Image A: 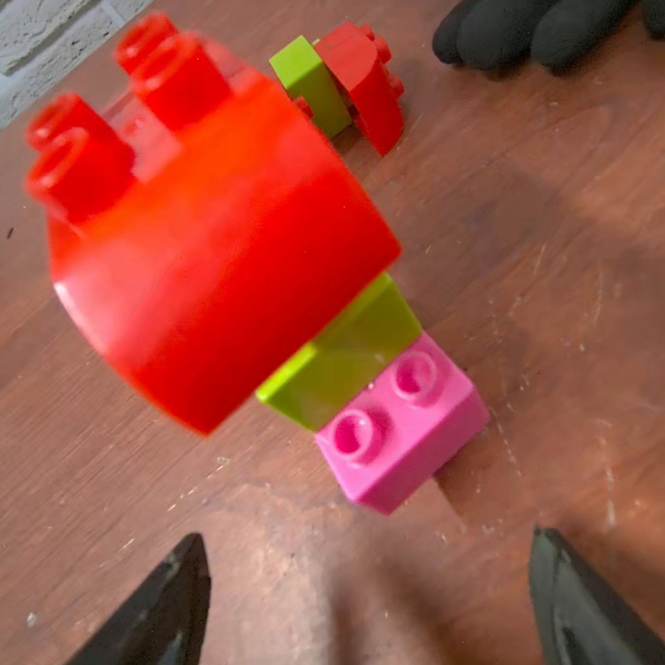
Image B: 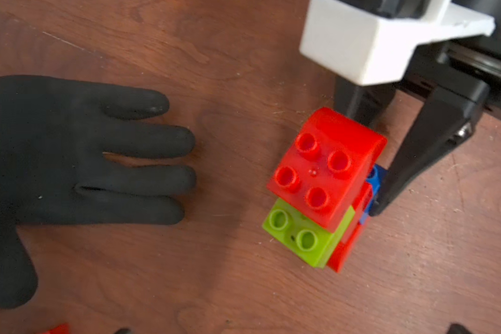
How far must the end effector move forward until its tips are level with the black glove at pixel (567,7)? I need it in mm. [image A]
114

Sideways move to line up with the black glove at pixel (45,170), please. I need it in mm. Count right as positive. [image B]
-171

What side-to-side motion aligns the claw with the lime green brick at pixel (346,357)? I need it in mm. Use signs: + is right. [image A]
-6

